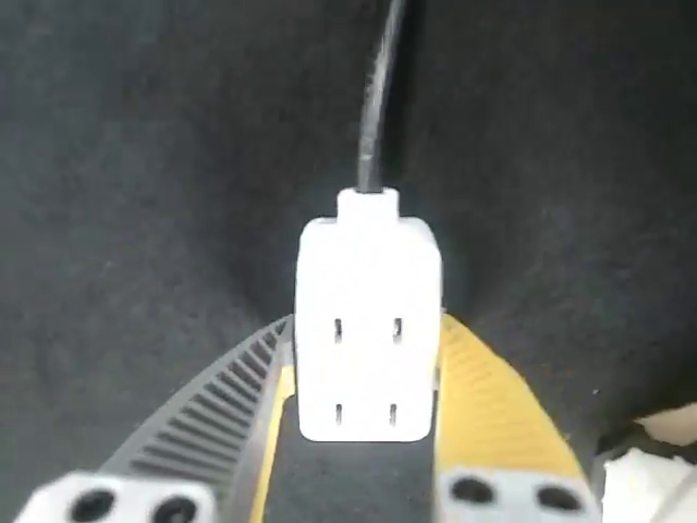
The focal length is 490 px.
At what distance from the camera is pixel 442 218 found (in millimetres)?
114

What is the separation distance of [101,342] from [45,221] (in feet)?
0.113

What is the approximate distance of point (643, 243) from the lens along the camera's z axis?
11.6 cm

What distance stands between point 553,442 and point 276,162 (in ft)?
0.250

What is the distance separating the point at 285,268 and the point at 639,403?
0.103 m

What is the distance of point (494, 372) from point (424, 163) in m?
0.047

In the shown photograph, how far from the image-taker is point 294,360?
11.4 cm

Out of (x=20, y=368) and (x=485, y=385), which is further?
(x=20, y=368)

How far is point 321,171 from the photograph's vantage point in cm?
10.9

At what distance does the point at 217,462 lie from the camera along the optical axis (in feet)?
0.269

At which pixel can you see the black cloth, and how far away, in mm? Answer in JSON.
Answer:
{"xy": [130, 163], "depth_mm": 109}

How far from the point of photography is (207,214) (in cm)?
11.4

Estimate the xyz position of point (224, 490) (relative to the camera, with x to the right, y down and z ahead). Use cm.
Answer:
(-1.7, 3.6, 7.7)

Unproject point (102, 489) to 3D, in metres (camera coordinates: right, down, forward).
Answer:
(-0.034, 0.034, 0.073)

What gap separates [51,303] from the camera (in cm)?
12.5

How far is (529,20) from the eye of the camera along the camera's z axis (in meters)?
0.096

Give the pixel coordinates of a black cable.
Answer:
(377, 98)

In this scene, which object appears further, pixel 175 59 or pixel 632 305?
pixel 632 305

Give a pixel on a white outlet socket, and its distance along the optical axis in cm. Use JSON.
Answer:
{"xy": [367, 293], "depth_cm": 10.5}
